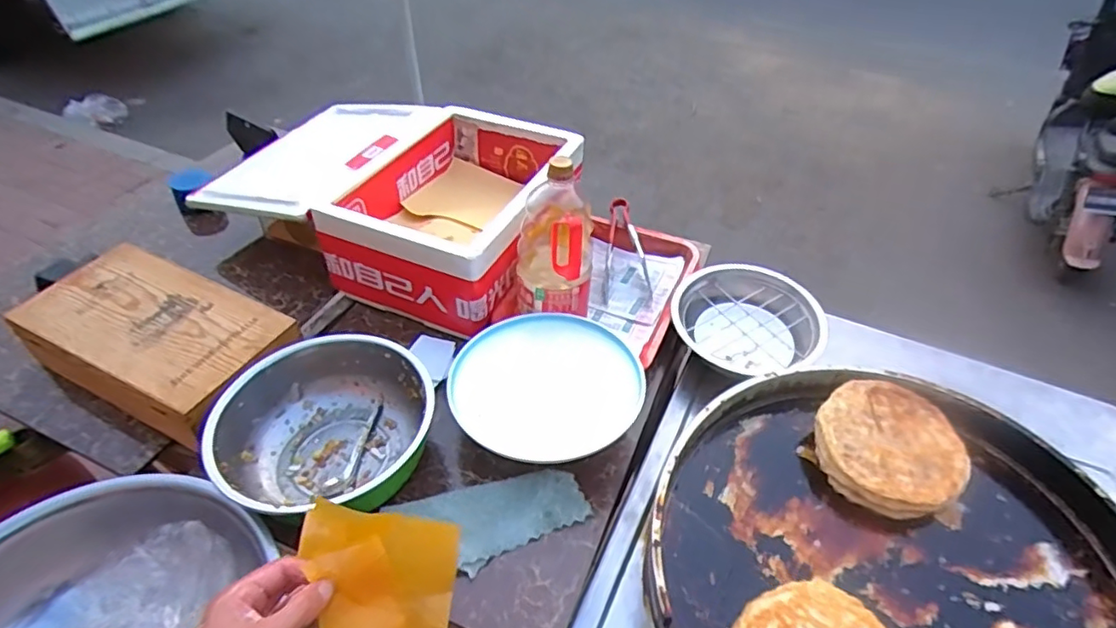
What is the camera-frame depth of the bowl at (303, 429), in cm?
77.0
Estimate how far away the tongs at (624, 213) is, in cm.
107.8
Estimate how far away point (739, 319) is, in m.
0.926
